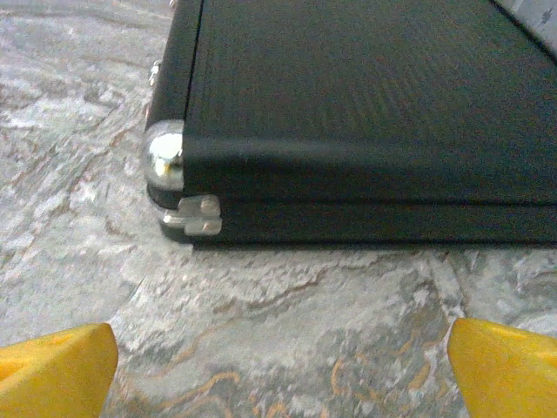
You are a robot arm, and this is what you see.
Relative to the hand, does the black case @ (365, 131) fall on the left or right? right
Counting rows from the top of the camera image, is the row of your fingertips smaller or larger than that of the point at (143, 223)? larger
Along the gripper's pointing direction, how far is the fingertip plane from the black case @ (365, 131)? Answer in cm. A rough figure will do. about 5 centimetres
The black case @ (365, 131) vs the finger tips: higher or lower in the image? higher
